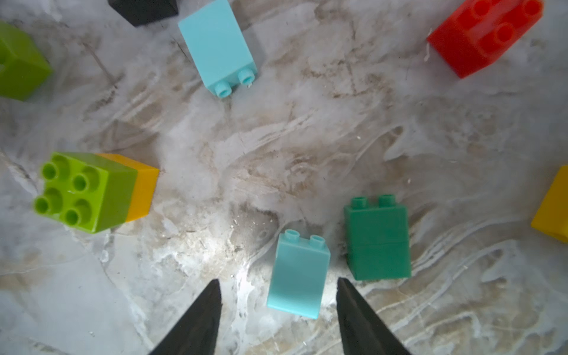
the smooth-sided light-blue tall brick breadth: 0.03 m
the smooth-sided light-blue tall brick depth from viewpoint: 0.12 m
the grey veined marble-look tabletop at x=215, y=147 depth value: 0.13 m
